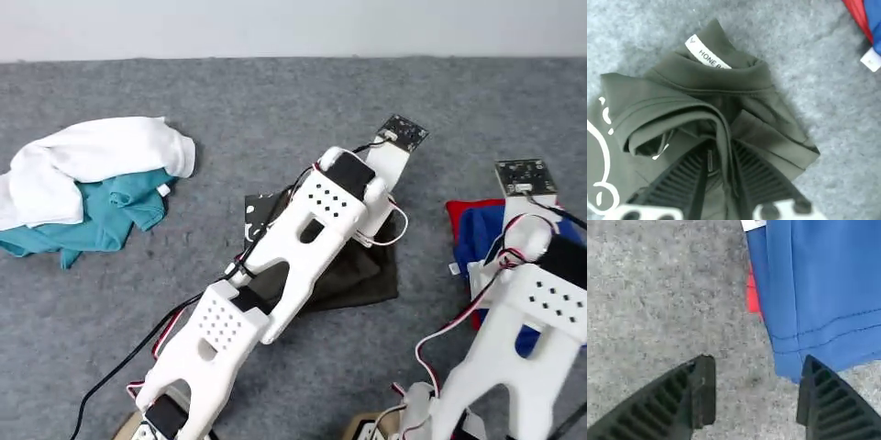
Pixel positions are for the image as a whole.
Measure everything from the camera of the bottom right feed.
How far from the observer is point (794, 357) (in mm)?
177

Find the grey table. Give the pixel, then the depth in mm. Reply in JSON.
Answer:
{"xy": [616, 286], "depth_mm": 219}

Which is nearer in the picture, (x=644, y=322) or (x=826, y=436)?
(x=826, y=436)

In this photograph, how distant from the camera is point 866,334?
0.620 ft

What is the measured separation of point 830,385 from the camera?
11.9 centimetres

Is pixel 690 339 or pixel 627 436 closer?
pixel 627 436

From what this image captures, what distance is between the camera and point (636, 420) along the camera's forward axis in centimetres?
10.3

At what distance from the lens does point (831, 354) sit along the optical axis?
18.4 centimetres

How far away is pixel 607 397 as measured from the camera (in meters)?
0.236

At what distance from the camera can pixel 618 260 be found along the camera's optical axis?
215 mm

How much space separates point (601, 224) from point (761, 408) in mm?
123

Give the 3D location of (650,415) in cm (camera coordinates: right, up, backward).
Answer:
(-1.9, -1.9, -10.6)

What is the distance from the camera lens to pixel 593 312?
8.74 inches

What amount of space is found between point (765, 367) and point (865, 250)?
0.088 m

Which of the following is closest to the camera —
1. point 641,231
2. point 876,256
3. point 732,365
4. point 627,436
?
point 627,436

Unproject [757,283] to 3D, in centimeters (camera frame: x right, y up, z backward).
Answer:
(1.0, 2.0, -19.3)

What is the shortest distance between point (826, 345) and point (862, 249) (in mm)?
40

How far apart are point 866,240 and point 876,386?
0.100m
